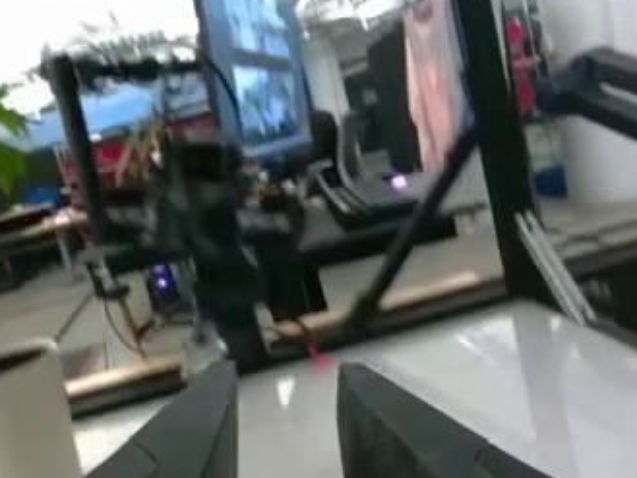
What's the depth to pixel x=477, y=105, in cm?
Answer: 75.3 cm.
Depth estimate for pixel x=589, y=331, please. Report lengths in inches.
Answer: 22.8 in.
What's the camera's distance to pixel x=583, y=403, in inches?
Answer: 18.7 in.
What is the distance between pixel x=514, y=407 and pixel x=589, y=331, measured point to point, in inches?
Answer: 5.3 in.
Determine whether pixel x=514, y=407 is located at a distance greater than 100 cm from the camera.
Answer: No.
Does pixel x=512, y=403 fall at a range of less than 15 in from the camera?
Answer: No.
